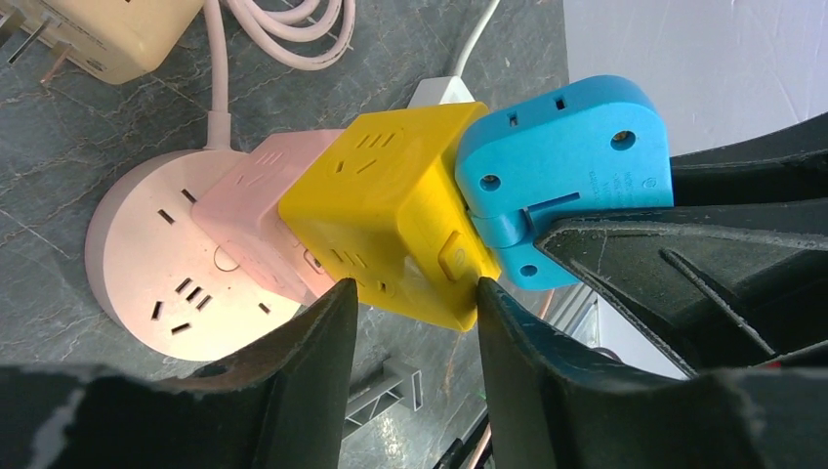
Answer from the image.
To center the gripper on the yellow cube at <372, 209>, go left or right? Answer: It's left for the yellow cube at <372, 209>.
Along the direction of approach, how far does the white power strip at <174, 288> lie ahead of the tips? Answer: Roughly 18 mm ahead of the tips.
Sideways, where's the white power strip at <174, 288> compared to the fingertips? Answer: About 105 mm to the left.
